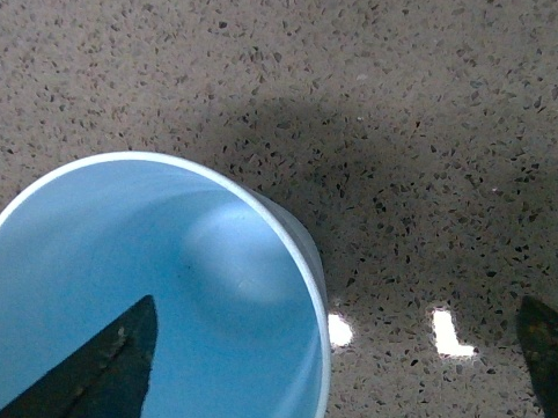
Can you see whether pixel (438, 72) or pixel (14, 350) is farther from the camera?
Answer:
pixel (438, 72)
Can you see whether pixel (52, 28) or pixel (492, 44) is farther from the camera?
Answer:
pixel (52, 28)
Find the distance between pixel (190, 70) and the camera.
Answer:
17.2 cm
